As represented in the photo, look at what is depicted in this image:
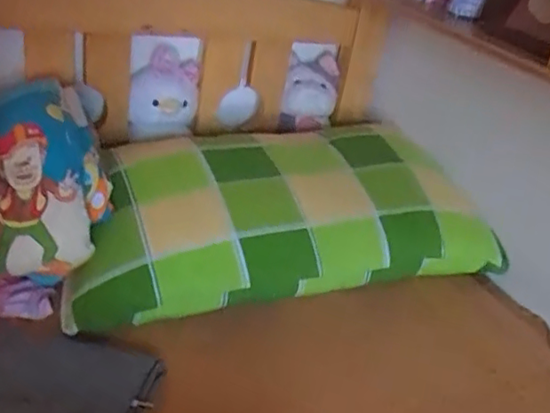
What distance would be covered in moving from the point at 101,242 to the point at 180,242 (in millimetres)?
128

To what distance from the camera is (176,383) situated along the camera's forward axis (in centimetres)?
74.5

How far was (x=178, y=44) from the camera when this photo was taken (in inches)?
44.64

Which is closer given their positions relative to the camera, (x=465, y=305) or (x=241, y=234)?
(x=241, y=234)

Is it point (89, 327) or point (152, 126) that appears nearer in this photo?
point (89, 327)

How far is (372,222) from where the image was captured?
914 mm

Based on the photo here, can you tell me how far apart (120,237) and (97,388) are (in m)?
0.204

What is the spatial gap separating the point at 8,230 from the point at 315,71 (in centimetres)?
68.9

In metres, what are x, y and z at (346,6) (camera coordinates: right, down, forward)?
(0.134, -0.375, 1.158)

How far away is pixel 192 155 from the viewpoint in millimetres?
972

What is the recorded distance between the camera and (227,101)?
4.344ft

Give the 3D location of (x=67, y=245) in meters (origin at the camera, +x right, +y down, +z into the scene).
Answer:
(-0.265, 0.049, 0.784)

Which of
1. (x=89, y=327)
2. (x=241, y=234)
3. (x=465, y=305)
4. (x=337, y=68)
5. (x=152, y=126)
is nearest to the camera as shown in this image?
(x=89, y=327)

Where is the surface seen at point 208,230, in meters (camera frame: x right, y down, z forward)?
(-0.097, 0.036, 0.893)

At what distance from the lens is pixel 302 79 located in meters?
1.246

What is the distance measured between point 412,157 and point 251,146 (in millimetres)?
296

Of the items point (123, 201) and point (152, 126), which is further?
point (152, 126)

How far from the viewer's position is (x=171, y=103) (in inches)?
43.16

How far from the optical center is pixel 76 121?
0.895m

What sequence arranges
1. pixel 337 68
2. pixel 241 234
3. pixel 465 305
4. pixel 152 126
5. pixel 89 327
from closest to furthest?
pixel 89 327 → pixel 241 234 → pixel 465 305 → pixel 152 126 → pixel 337 68

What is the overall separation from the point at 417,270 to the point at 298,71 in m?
0.482

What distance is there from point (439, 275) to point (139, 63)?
631 mm

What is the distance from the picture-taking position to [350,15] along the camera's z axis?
3.767 feet
